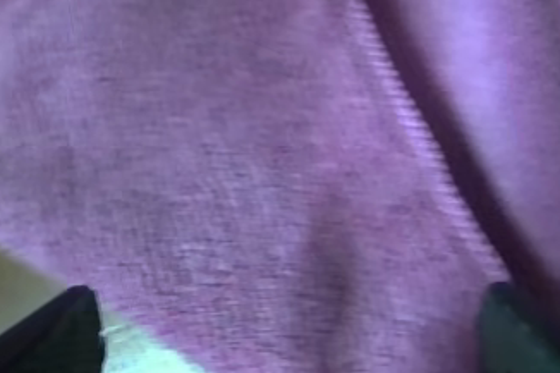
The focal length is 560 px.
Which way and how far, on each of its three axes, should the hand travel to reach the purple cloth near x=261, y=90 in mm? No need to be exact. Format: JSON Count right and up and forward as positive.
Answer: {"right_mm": -6, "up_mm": 16, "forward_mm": 70}
